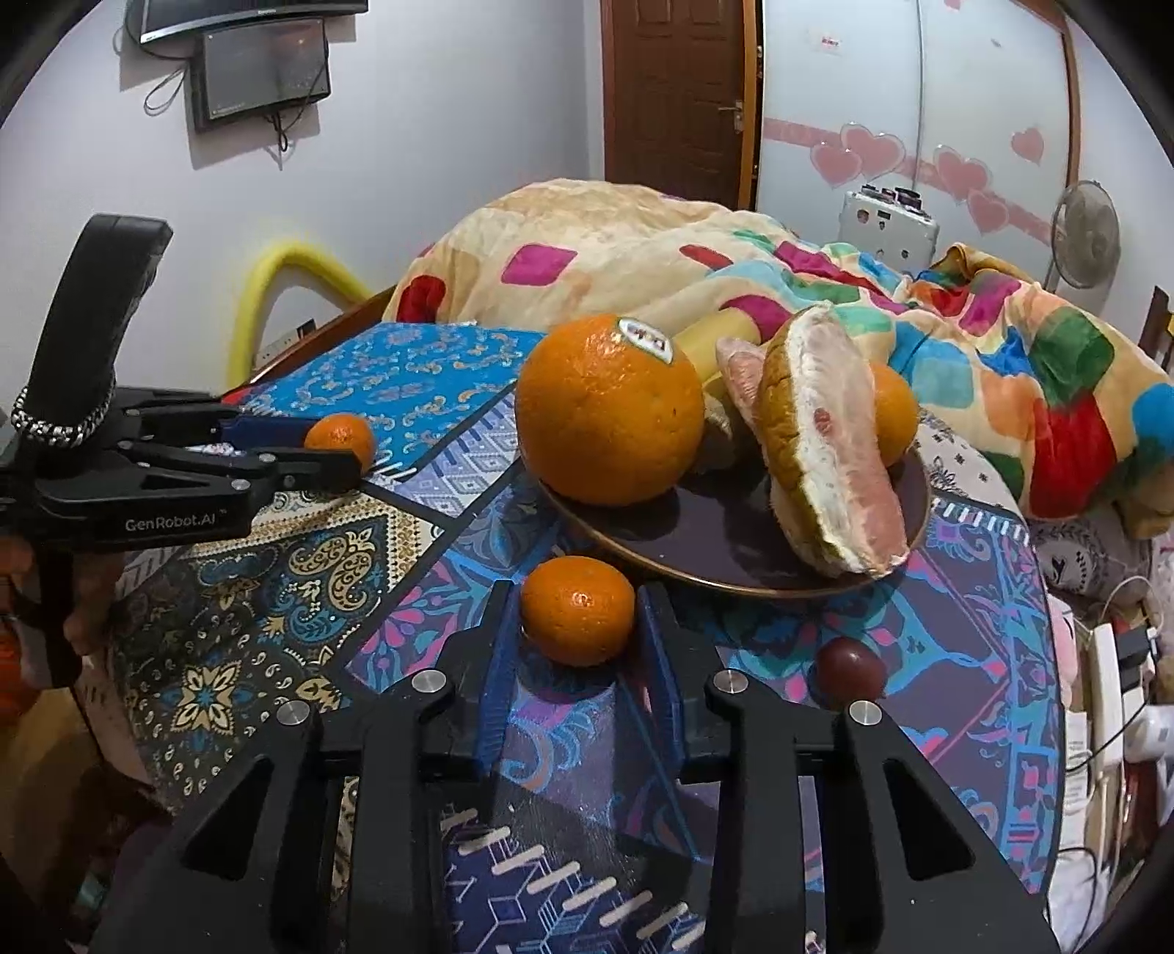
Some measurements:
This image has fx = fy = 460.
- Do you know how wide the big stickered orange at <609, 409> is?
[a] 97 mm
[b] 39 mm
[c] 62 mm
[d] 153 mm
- [c]
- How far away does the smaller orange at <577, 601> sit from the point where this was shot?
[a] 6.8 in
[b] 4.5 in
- [b]
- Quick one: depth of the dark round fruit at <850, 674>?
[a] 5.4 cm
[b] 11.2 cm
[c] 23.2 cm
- [b]
